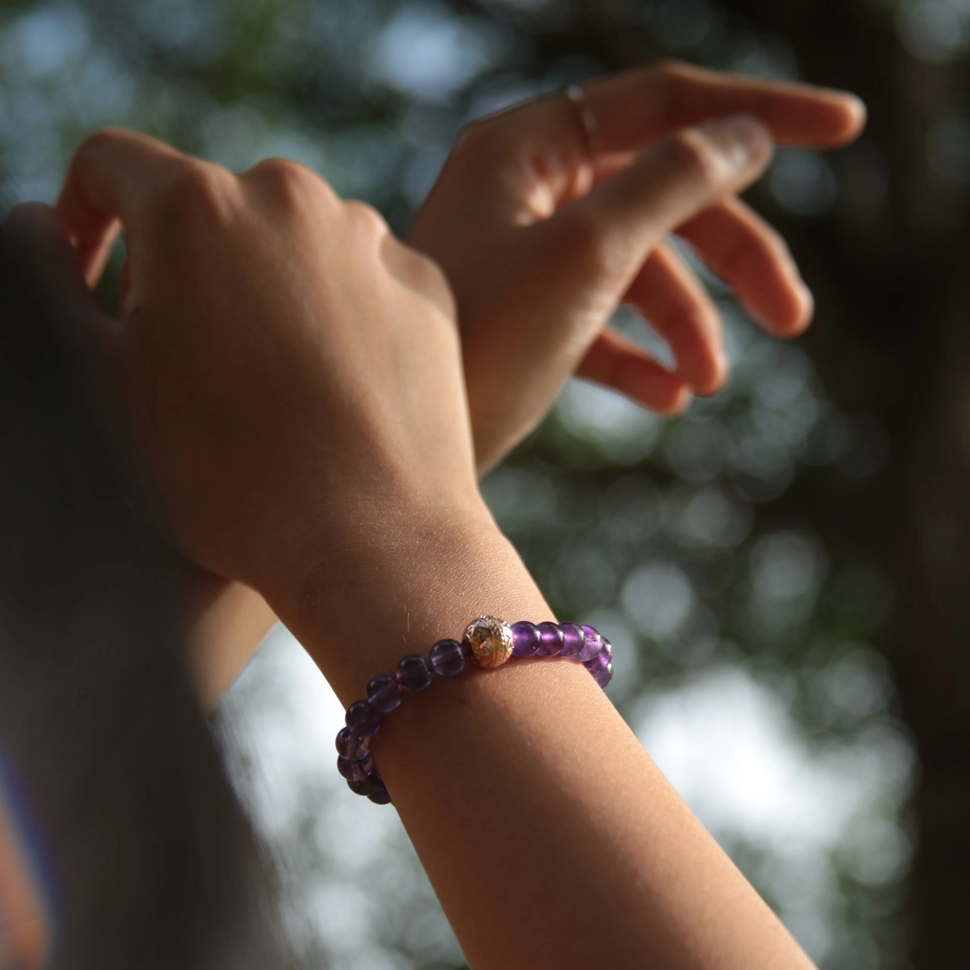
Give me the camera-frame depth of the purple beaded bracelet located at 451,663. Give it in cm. 33.3cm
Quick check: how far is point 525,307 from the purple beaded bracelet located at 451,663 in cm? 16.3cm
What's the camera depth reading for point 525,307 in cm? 46.5cm
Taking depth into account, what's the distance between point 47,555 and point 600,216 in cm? 24.4cm
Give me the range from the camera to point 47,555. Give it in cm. 28.5cm
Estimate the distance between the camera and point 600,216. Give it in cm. 47.3cm
